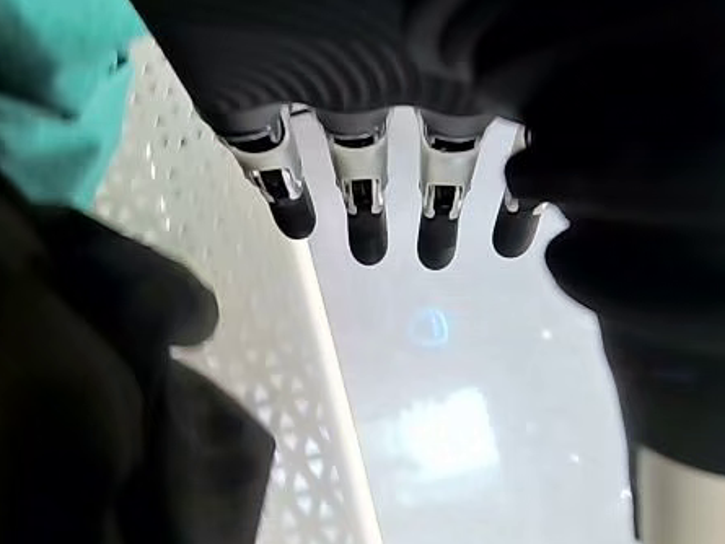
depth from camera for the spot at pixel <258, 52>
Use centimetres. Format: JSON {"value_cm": 7.8}
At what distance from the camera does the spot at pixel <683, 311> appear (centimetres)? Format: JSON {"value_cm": 5.8}
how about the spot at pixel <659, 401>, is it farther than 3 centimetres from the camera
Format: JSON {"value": true}
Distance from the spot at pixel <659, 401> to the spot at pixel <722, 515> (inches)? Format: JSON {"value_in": 0.8}
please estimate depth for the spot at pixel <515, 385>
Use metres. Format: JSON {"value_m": 0.717}
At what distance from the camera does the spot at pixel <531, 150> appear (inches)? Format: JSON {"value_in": 2.6}
